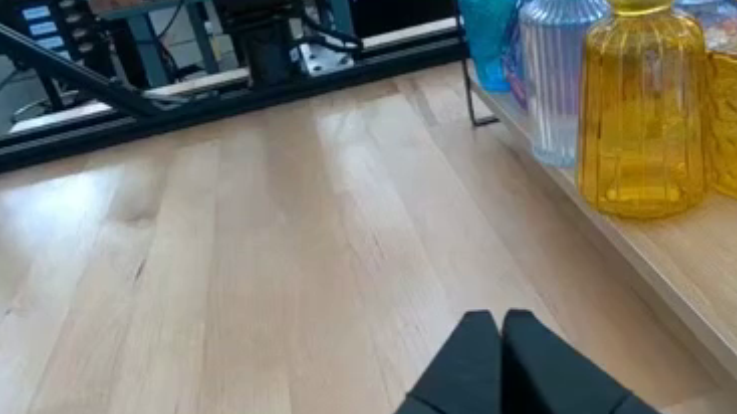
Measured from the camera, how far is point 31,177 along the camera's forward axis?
27.54 inches

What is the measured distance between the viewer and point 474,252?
0.40 meters

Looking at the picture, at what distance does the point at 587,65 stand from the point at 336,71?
457 millimetres

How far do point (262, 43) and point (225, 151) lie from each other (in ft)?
0.46

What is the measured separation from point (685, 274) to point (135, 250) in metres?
0.39

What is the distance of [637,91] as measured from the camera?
11.42 inches

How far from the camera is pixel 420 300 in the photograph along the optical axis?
371 mm

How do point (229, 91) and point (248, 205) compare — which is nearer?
point (248, 205)

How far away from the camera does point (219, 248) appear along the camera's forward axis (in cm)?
47.7

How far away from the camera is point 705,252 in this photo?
11.02 inches

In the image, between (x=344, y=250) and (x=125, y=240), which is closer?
(x=344, y=250)

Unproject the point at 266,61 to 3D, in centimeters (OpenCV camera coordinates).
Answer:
(-10.8, -15.6, 72.1)

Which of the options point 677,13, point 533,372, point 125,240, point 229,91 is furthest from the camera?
point 229,91

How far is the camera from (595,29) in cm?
30.3

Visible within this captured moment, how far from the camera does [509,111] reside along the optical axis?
0.45 meters

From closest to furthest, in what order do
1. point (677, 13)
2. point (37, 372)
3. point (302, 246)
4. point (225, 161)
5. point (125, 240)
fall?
point (677, 13) → point (37, 372) → point (302, 246) → point (125, 240) → point (225, 161)

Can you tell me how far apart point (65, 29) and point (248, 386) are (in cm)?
223.7

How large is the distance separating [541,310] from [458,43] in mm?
461

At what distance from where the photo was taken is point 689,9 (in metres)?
0.34

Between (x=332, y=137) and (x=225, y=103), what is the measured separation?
0.17 m

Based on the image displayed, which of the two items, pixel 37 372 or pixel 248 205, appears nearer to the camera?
pixel 37 372

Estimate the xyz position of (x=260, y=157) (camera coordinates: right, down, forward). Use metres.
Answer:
(-0.098, -0.044, 0.611)

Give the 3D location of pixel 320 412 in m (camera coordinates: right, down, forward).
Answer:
(-0.023, 0.099, 0.311)
